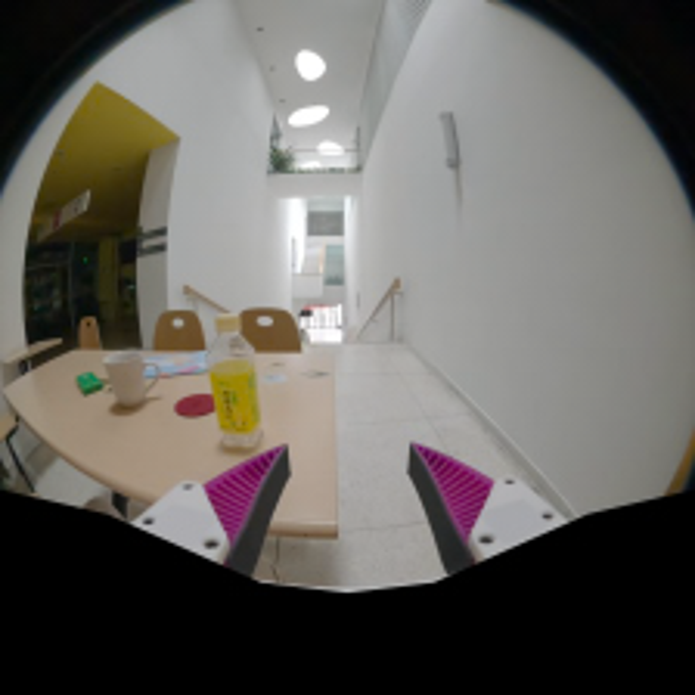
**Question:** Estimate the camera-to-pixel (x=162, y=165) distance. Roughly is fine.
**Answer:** Pixel (x=162, y=165) sits about 2.7 metres away.

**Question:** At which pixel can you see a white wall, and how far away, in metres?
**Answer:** (x=544, y=249), 1.1 metres

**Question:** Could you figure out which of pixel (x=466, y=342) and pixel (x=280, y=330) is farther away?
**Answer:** Pixel (x=466, y=342) is farther.

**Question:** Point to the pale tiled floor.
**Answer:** (x=389, y=404)

